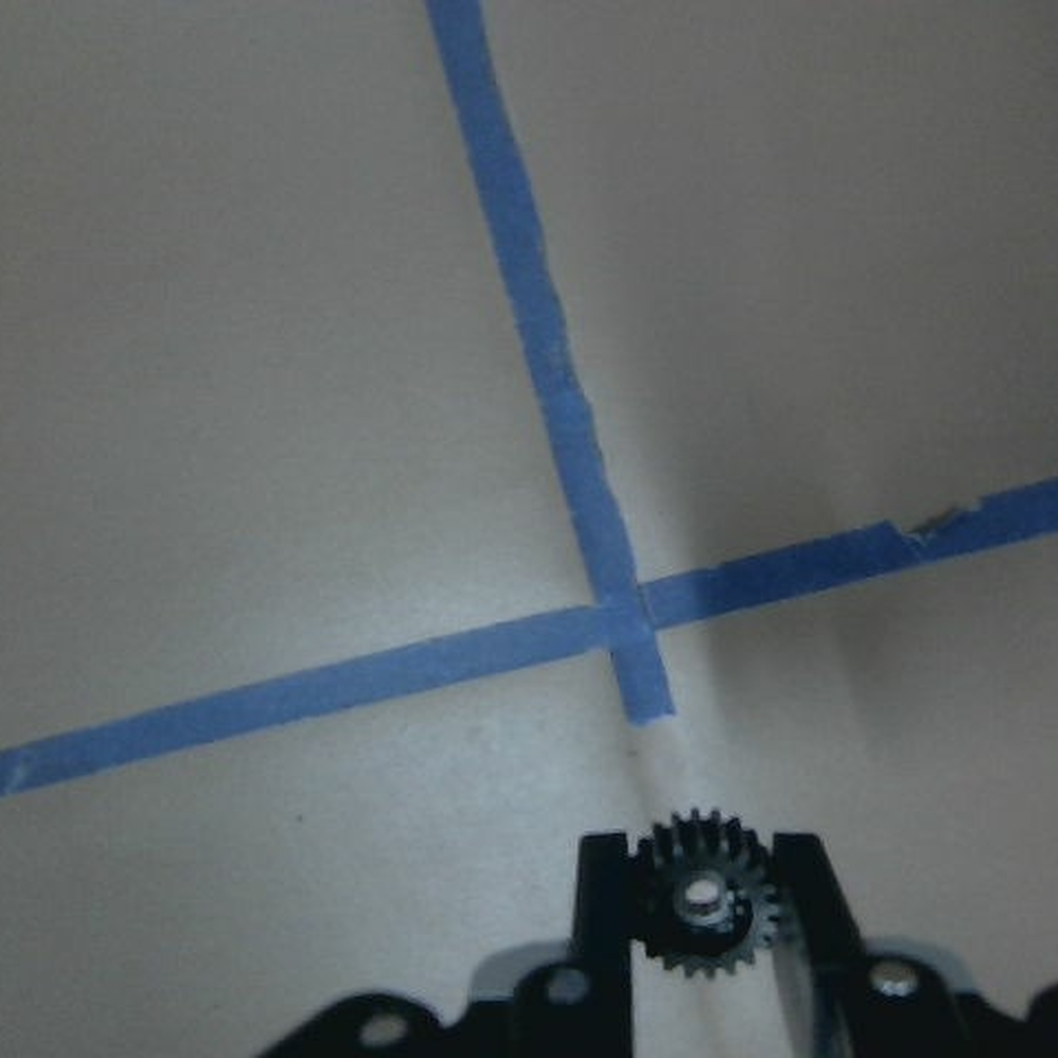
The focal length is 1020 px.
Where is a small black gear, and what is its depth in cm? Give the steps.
Location: (710, 909)
Opposite edges: (703, 818), (712, 974)
Apparent span = √((712 − 703)² + (974 − 818)²) = 156 px
Actual span ≈ 2.2 cm
Distance = focal length × actual span ÷ apparent span = 1020 × 2.2 ÷ 156 = 14.4 cm
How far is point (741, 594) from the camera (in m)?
0.201
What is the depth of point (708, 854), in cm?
15.1
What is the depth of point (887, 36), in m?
0.181
